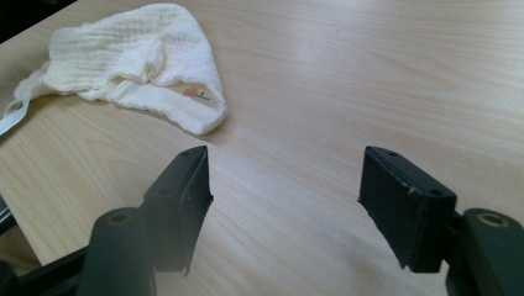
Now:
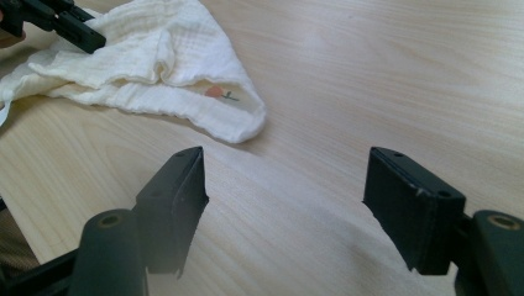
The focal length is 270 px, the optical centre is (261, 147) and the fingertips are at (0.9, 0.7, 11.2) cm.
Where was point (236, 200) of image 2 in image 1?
[232, 207]
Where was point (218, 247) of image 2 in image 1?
[214, 251]
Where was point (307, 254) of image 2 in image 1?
[298, 255]
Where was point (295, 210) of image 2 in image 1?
[287, 214]
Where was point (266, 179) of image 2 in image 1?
[259, 186]
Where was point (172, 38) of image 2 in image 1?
[163, 46]
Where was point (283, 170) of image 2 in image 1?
[275, 177]
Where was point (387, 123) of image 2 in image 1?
[373, 130]
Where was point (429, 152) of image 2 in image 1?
[412, 154]
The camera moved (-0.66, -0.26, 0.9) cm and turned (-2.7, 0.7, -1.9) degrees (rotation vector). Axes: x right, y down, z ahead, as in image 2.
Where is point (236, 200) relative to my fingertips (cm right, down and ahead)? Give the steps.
Same point in image 1: (232, 207)
Lens distortion: small
Corrected for the turn = (232, 207) rotated by (2.7, -0.7, 1.9) degrees = (227, 193)
Shift in x = 227 - 236 = -9 px, too small to triangulate
Estimated depth: about 14.9 cm
Right of the camera = (x - centre x) * depth / focal length = (236 - 261) * 14.9 / 270 = -1.4 cm
Down from the camera = (y - centre y) * depth / focal length = (200 - 147) * 14.9 / 270 = 2.9 cm
From the fingertips = (right, down, depth) - fingertips = (-1.4, 2.9, 14.9) - (0.9, 0.7, 11.2) = (-2.3, 2.2, 3.7) cm
Between the fingers? no
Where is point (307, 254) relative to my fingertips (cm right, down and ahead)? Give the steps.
Same point in image 1: (298, 255)
Lens distortion: small
Corrected for the turn = (298, 255) rotated by (2.7, -0.7, 1.9) degrees = (291, 241)
Shift in x = 291 - 307 = -16 px
Pixels from centre = 291 - 261 = 30 px
Depth = (focal length * move right - pixels from centre * move ahead) / shift = (270 * (-0.66) - 30 * 0.9) / (-16) = (-178.2 - 27) / (-16) = -205.2 / (-16) = 12.8 cm
Right of the camera = (x - centre x) * depth / focal length = (307 - 261) * 12.8 / 270 = 2.2 cm
Down from the camera = (y - centre y) * depth / focal length = (254 - 147) * 12.8 / 270 = 5.1 cm
From the fingertips = (right, down, depth) - fingertips = (2.2, 5.1, 12.8) - (0.9, 0.7, 11.2) = (1.3, 4.4, 1.6) cm
Between the fingers? no
